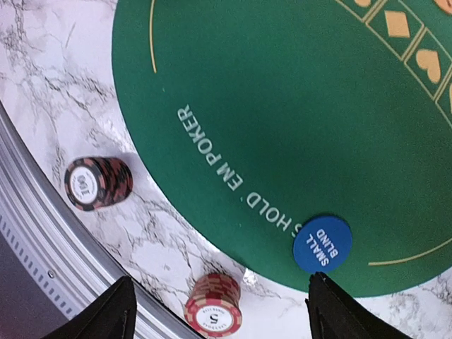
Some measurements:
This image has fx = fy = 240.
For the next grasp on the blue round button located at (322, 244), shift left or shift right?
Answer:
right
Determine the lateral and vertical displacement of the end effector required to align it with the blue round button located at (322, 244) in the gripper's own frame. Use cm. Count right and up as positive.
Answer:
7.7, -3.9
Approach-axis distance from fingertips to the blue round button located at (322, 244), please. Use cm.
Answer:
6.5
